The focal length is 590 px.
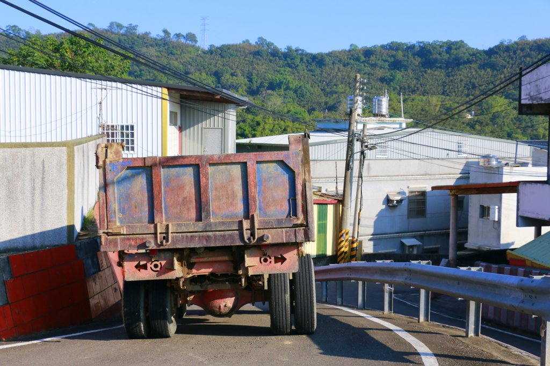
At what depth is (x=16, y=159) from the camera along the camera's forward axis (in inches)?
396

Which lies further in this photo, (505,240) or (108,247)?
(505,240)

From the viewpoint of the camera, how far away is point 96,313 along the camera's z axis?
34.8 feet

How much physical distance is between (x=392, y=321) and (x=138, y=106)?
1581cm

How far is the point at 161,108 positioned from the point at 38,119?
4.29 meters

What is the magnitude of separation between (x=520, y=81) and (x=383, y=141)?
20.5 m

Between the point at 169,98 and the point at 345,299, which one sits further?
the point at 169,98

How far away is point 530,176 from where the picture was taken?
30.5 m

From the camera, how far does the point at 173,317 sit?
7.60 m

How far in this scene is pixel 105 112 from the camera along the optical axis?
837 inches

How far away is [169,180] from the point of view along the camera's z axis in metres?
6.73

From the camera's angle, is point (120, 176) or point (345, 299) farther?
point (345, 299)

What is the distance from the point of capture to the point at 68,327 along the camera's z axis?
9664 millimetres

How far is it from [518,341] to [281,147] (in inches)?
1117

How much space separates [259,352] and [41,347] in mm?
2632

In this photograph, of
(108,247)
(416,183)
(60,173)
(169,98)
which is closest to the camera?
(108,247)

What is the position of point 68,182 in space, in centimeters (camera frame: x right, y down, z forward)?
(-373, 0, 1071)

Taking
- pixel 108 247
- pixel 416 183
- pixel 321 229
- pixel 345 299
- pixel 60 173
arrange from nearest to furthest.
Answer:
pixel 108 247, pixel 60 173, pixel 345 299, pixel 321 229, pixel 416 183

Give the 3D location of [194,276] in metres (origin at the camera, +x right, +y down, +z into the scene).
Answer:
(-0.98, 1.15, 7.25)

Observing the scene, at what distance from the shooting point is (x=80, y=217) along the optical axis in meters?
11.6

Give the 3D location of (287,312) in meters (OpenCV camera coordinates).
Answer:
(0.16, 1.59, 7.28)

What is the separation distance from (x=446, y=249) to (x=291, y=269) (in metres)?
30.2

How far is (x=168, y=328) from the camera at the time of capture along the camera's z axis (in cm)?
726
